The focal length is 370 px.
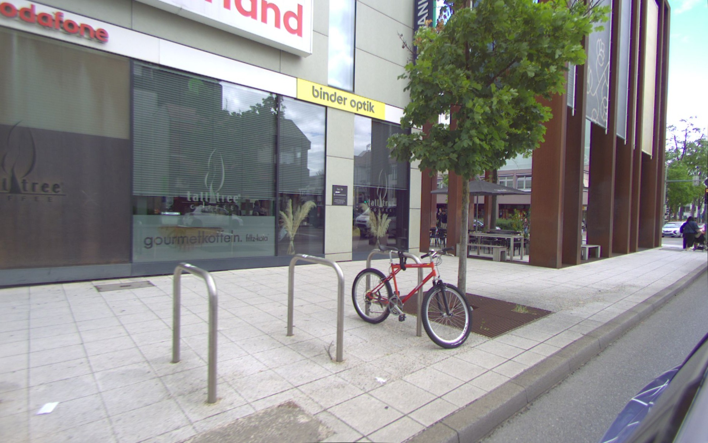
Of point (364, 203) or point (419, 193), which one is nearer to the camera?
point (364, 203)

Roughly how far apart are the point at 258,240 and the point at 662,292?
8.23 m

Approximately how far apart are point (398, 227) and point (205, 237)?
5.98 metres

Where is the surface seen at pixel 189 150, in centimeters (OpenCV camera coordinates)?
(-322, -129, 736)

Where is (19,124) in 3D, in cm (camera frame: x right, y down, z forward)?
(-513, -138, 570)

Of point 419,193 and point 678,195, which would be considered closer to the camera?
point 419,193

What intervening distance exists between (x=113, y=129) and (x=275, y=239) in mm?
3819

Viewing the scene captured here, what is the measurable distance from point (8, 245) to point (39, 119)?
1.95 meters

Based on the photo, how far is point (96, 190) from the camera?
6374 mm

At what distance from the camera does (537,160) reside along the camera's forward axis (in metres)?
10.3

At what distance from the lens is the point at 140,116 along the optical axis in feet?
22.4

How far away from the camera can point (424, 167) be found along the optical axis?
5131mm

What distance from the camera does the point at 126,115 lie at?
21.6ft

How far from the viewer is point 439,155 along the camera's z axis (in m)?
4.93

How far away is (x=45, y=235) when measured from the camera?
594 centimetres

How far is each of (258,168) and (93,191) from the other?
3190mm

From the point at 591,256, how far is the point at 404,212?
715 centimetres

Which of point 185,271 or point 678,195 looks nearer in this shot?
point 185,271

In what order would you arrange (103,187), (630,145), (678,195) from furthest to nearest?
(678,195) → (630,145) → (103,187)

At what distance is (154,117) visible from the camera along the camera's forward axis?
700cm

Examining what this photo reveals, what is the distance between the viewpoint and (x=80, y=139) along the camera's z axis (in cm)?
618

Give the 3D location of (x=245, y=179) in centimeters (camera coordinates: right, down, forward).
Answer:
(-231, -81, 817)

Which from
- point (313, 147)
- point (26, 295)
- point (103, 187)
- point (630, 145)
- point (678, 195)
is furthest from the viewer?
point (678, 195)
